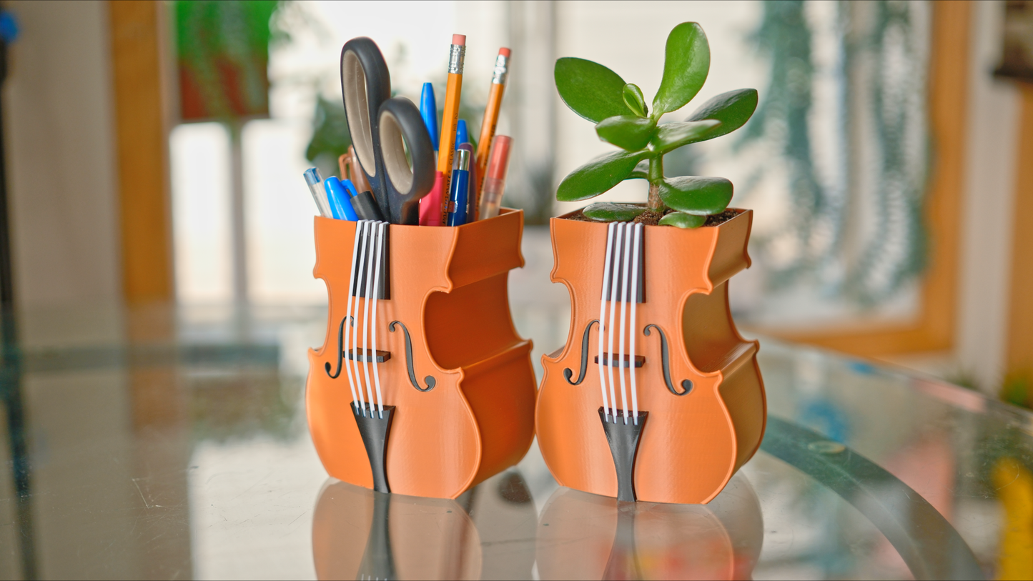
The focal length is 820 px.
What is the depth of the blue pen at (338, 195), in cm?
46.9
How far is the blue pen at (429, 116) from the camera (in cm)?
48.7
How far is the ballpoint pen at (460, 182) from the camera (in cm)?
45.8
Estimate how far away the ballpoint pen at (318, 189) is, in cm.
48.3
